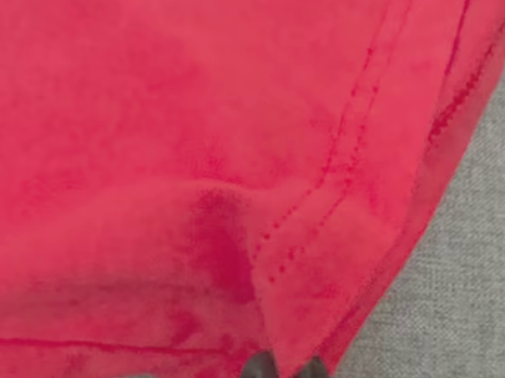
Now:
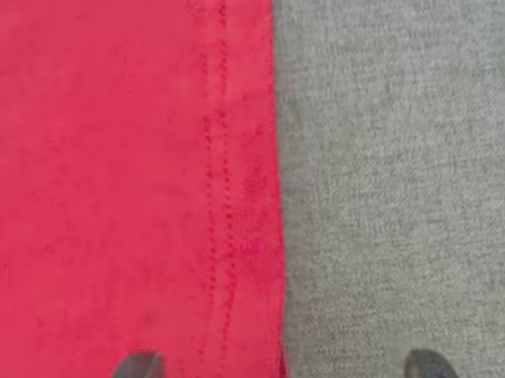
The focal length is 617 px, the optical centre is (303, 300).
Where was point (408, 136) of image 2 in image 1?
out of view
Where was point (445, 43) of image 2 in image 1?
out of view
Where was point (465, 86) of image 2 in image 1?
out of view
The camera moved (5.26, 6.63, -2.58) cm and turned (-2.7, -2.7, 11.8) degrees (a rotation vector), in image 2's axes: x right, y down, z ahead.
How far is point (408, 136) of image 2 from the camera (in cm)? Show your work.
Match in image 1: out of view, so can't triangulate
Estimated depth: about 15.2 cm
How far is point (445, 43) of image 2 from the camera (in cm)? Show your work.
Match in image 1: out of view, so can't triangulate
Estimated depth: about 15.4 cm
